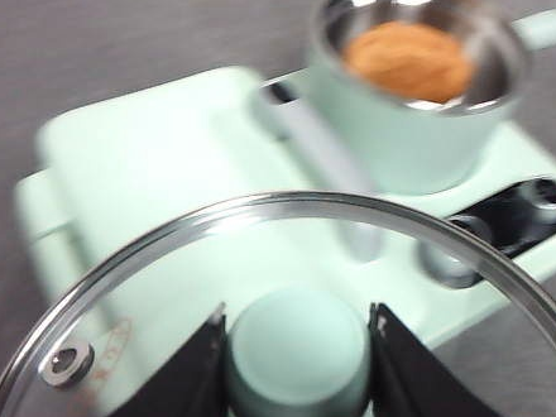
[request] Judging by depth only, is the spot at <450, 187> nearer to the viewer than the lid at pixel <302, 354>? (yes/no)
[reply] No.
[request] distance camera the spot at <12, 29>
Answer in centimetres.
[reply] Roughly 59.7 centimetres.
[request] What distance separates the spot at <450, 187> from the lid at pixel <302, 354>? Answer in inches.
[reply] I get 13.7 inches.
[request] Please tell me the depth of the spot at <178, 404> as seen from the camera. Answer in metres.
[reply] Estimated at 0.087 metres.
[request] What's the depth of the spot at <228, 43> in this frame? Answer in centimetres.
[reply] Its depth is about 61.1 centimetres.
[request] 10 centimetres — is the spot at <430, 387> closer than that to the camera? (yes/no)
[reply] Yes.
